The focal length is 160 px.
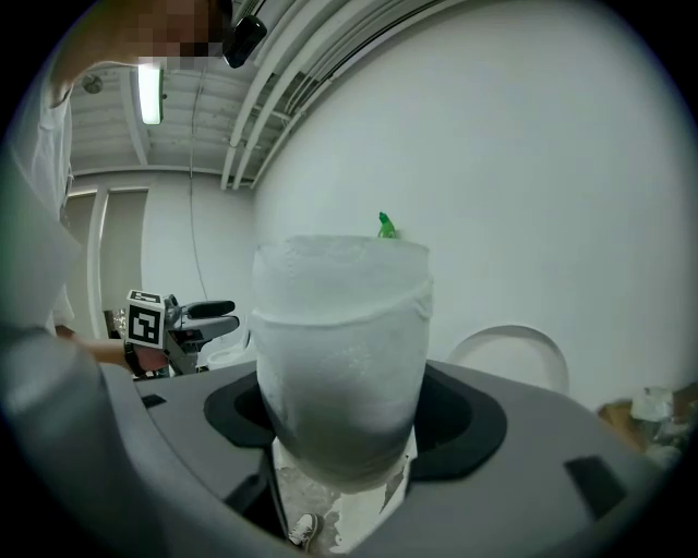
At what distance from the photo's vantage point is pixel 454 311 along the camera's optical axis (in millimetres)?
487

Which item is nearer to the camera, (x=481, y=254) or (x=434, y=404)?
(x=434, y=404)

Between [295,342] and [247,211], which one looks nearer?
[295,342]

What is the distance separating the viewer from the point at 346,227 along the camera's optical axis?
835 mm

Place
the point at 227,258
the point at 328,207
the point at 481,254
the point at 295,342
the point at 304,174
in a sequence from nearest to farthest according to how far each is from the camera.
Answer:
the point at 295,342
the point at 481,254
the point at 328,207
the point at 304,174
the point at 227,258

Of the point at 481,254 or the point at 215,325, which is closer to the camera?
the point at 215,325

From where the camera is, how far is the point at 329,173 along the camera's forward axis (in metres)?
0.90

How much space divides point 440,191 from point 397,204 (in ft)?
0.57

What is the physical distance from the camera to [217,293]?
74.38 inches

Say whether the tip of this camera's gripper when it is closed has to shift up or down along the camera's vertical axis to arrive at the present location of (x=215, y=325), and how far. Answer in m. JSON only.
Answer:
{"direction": "down", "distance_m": 0.024}

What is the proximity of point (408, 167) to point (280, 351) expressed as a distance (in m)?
0.72

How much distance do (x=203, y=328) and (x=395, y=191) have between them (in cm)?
72.3

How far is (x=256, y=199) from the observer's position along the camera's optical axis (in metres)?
2.09

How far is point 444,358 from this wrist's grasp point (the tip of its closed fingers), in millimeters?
578

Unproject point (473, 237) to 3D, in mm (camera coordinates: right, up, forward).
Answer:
(377, 121, 428)

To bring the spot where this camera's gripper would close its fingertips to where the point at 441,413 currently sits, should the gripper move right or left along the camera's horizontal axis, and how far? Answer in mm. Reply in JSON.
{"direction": "right", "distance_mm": 54}

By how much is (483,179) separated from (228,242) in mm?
2721

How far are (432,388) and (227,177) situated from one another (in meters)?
2.74

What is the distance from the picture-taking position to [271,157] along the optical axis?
1548 millimetres

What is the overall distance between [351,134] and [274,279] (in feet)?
3.45

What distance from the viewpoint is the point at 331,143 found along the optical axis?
882 mm

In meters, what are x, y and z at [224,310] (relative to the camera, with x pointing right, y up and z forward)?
(-0.268, -0.071, 0.296)

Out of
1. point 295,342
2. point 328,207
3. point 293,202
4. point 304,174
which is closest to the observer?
point 295,342

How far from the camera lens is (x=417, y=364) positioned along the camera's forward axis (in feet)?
0.25

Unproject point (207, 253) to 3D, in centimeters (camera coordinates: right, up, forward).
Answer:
(-195.7, 31.9, 183.0)

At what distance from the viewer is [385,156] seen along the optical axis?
2.047 feet

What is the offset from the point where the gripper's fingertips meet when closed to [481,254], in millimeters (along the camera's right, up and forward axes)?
(399, 120, 310)
